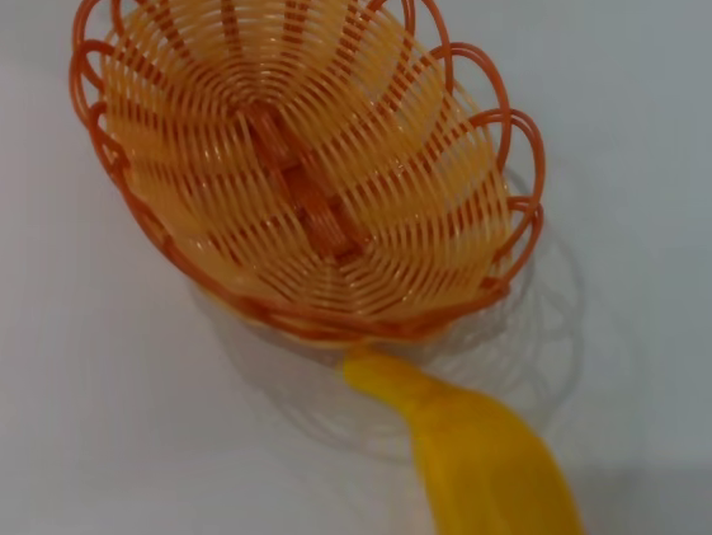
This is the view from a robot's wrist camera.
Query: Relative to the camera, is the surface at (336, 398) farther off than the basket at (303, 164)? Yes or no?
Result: No.
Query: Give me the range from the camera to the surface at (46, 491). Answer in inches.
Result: 8.5 inches.
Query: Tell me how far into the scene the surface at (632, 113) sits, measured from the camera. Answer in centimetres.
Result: 29.9 centimetres.
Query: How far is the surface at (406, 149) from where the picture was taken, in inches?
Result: 10.5 inches.
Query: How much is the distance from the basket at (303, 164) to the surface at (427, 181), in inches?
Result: 1.8 inches.
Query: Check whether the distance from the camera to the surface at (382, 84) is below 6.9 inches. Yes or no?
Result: No.
